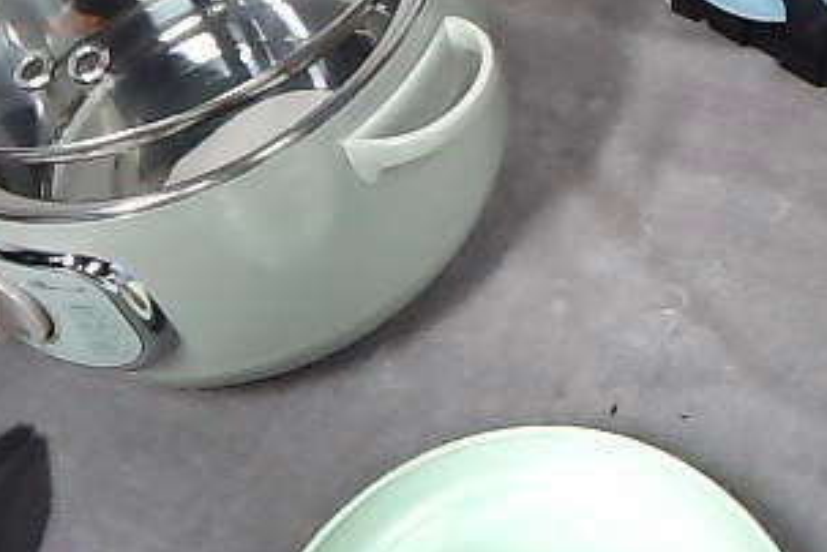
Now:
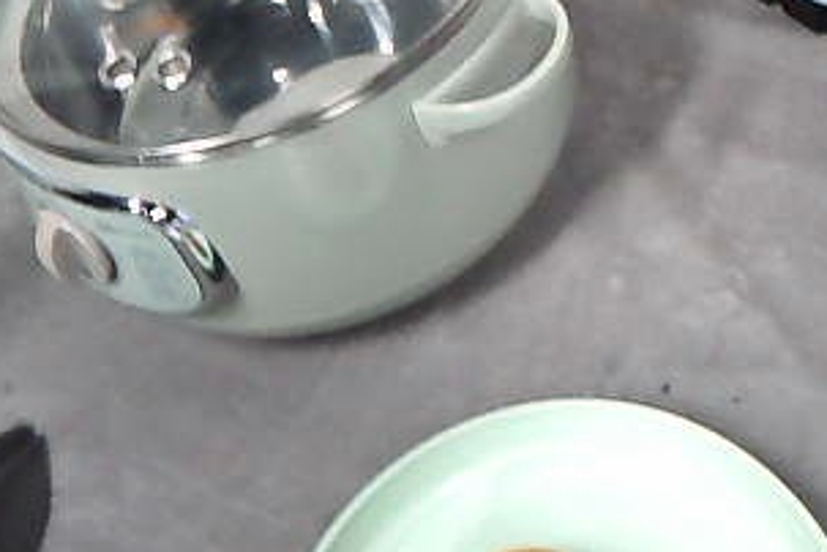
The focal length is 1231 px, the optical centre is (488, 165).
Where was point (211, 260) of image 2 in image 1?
[150, 311]
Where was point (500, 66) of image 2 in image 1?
[430, 97]
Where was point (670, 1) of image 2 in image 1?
[597, 22]
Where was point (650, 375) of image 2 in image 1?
[598, 398]
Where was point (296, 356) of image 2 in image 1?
[244, 402]
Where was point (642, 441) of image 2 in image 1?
[593, 464]
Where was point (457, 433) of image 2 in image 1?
[408, 469]
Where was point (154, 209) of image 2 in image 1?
[88, 263]
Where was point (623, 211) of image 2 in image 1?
[563, 235]
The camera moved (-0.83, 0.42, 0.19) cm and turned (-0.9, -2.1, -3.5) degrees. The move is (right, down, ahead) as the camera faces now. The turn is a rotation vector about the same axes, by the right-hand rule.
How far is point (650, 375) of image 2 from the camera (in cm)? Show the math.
Match in image 1: (598, 398)
Lens distortion: small
Without the rotation = (598, 398) rotated by (0.9, 2.1, 3.5) degrees = (629, 387)
Shift in x = 629 − 650 = -21 px
Pixels from centre = 629 − 488 = 141 px
Depth = (focal length × move right − pixels from centre × move ahead) / shift = (1231 × (-0.83) − 141 × 0.19) / (-21) = (-1021.73 − 26.79) / (-21) = -1048.52 / (-21) = 49.9 cm
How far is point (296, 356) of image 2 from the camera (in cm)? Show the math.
Match in image 1: (244, 402)
Lens distortion: small
Without the rotation = (244, 402) rotated by (0.9, 2.1, 3.5) degrees = (278, 367)
Shift in x = 278 − 296 = -18 px
Pixels from centre = 278 − 488 = -210 px
Depth = (focal length × move right − pixels from centre × move ahead) / shift = (1231 × (-0.83) − (-210) × 0.19) / (-18) = (-1021.73 − (-39.9)) / (-18) = -981.83 / (-18) = 54.5 cm
